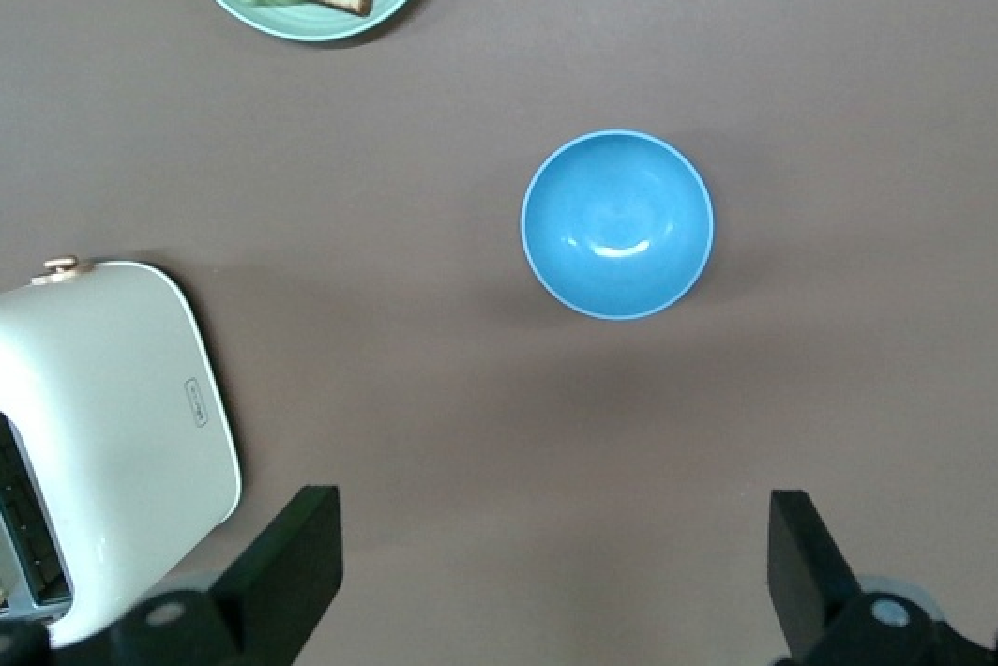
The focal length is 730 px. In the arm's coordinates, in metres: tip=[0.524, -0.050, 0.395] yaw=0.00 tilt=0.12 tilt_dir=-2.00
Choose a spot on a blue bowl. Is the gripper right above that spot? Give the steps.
Blue bowl: pixel (618, 224)
Spot straight below the gripper: (616, 213)
Gap right in the image ≈ 0.001 m
Gap up in the image ≈ -0.009 m
Image right, in the arm's axes = (cos(yaw), sin(yaw)) = (cos(0.00), sin(0.00)) = (1.000, 0.000)
Image up, in the arm's axes = (-sin(yaw), cos(yaw)) = (0.000, 1.000)
Move = gap right × image right + gap up × image up = 0.001 × (1.000, 0.000) + (-0.009) × (0.000, 1.000) = (0.001, -0.009) m
New position = tip + move = (0.524, -0.050) + (0.001, -0.009) = (0.525, -0.059) m
Distance to move = √(0.001² + (-0.009)²) = 0.009 m
Lined up (within 0.02 m)? 0.009 < 0.02, so yes
